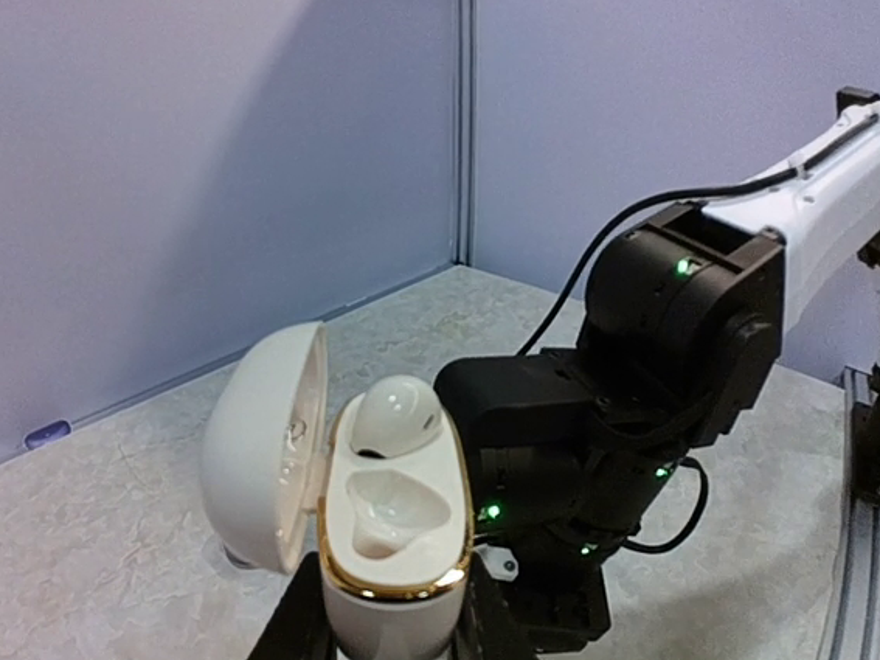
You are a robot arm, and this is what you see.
Q: Jaw opening for the earbud? Tell me briefly.
A: I'd put it at 1.5 centimetres.
Q: how far is it the charging case at (396,516) to the earbud at (399,418)
Tell me briefly.
A: 1.7 centimetres
Q: Give the depth of the charging case relative to the camera. Tell me briefly.
A: 7.4 centimetres.
